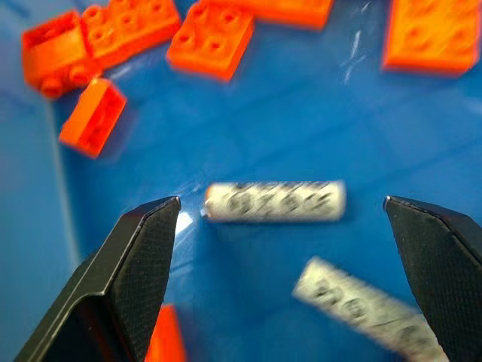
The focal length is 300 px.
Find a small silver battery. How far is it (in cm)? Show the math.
Pixel: (367, 310)
Opposite edges: (366, 334), (388, 294)
Apparent size = sqrt((388 - 366)^2 + (334 - 294)^2) = 46 px
Real size ≈ 1.5 cm
Depth = focal length * real size / apparent size = 300 * 1.5 / 46 = 9.8 cm
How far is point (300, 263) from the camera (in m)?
0.108
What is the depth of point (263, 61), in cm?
14.0
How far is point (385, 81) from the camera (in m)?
0.130
